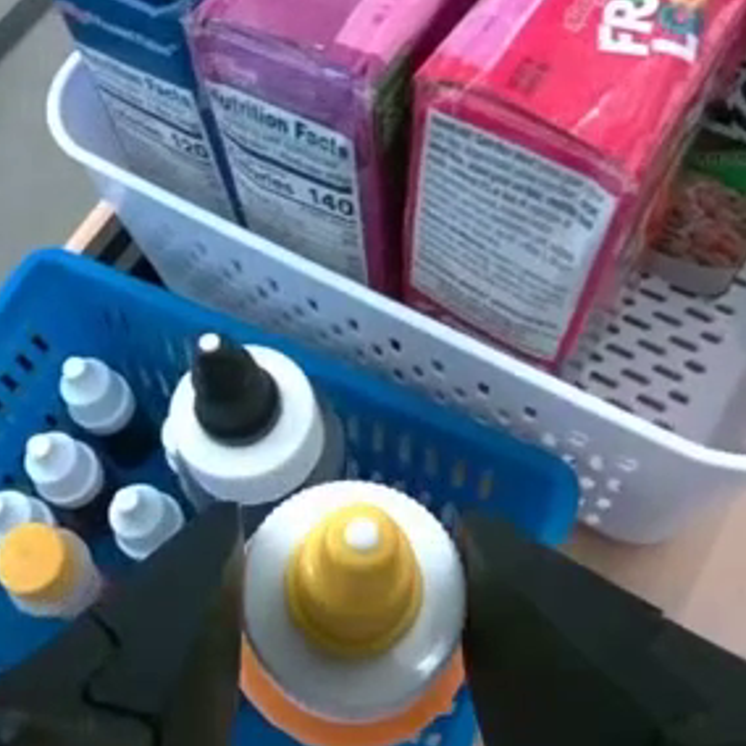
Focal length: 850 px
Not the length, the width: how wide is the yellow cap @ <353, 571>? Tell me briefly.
Something like 16mm.
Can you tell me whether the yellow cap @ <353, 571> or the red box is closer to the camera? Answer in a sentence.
The yellow cap is closer to the camera.
